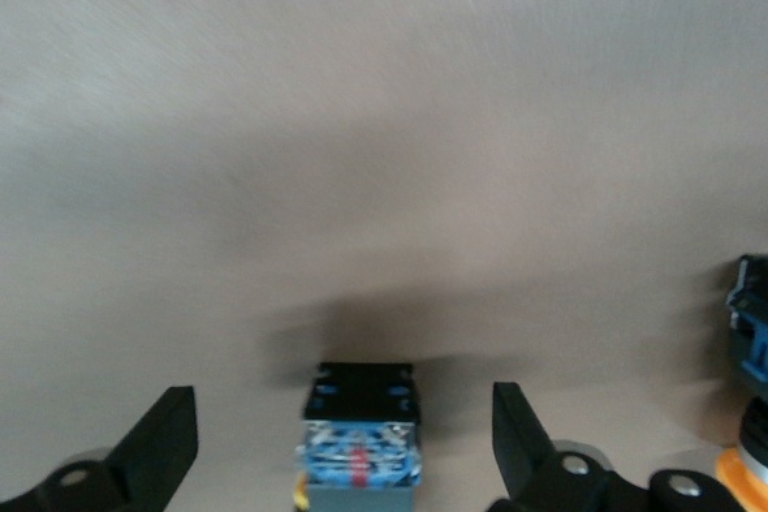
**In this wrist-cam shot, is the yellow-capped button at (764, 408) on the left or the right side of the fingers?**
right

